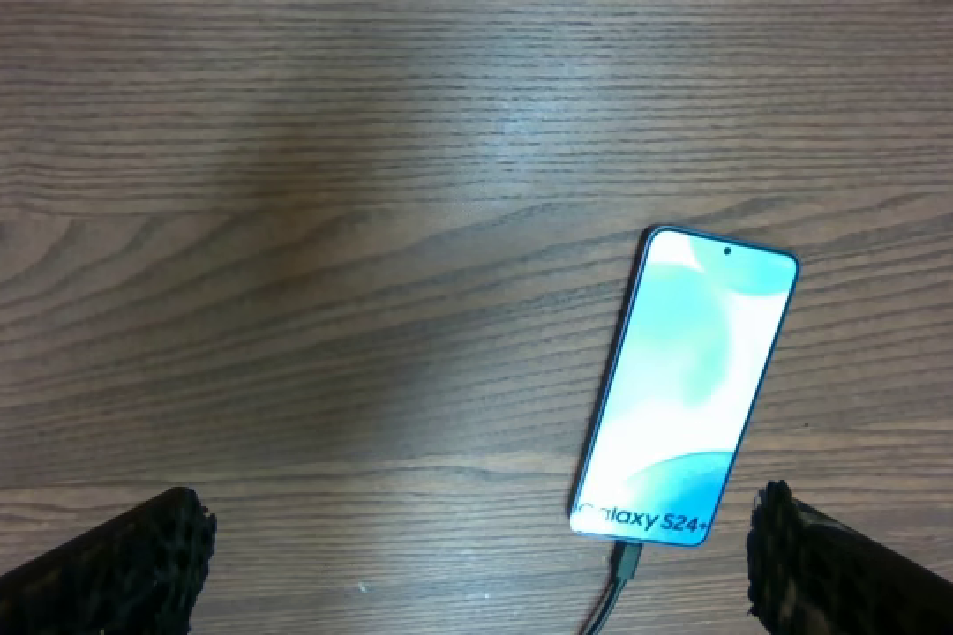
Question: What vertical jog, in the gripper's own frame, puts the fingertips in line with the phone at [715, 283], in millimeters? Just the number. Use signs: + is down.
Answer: 28

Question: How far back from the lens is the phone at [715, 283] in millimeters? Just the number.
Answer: 261

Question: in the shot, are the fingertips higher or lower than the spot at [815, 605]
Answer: higher

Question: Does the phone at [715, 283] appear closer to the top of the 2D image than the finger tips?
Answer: yes

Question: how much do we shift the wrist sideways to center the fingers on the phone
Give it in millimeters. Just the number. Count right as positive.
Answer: 105

